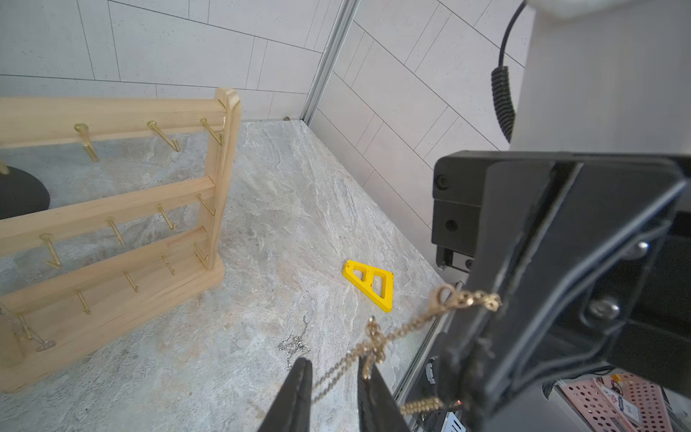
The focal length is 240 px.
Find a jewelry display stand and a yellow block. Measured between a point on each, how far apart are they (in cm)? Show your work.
Jewelry display stand: at (70, 314), depth ≈ 27.7 cm
Yellow block: at (385, 302), depth ≈ 50.8 cm
Difference across the image ≈ 41.4 cm
Depth difference = 50.8 − 27.7 = 23.1 cm
Distance = √(difference across the image² + depth difference²) = √(41.4² + 23.1²) = 47.4 cm
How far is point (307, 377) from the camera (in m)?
0.084
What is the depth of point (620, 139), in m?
0.083
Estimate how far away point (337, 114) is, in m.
0.782
